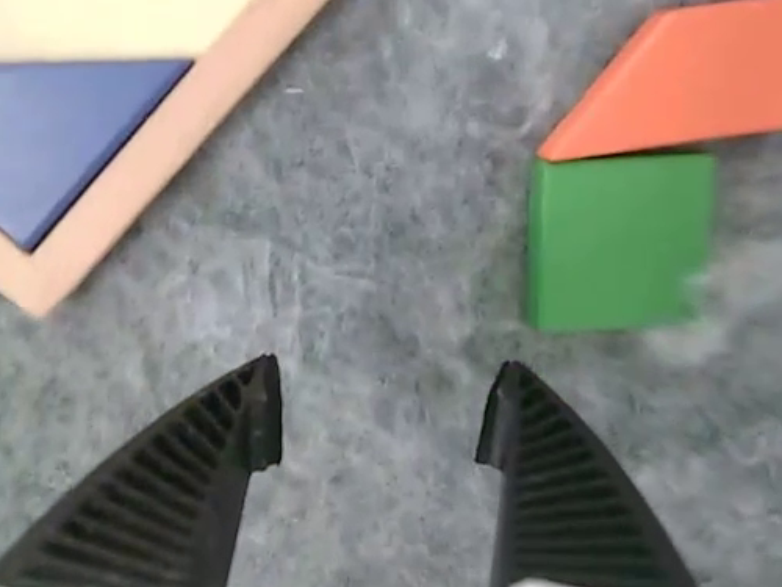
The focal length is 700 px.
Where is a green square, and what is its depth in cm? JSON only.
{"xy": [618, 237], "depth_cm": 14.2}
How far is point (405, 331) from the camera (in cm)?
15.4
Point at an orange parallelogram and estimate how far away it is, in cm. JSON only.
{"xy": [698, 75], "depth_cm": 13.4}
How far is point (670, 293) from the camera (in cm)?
14.4
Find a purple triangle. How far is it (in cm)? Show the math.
Position in the image: (10, 129)
Edge pixels: (6, 64), (10, 238)
Apparent span = sqrt((10 - 6)^2 + (238 - 64)^2) = 174 px
Actual span ≈ 3.2 cm
Distance = focal length * actual span / apparent span = 700 * 3.2 / 174 = 12.9 cm
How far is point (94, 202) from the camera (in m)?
0.134
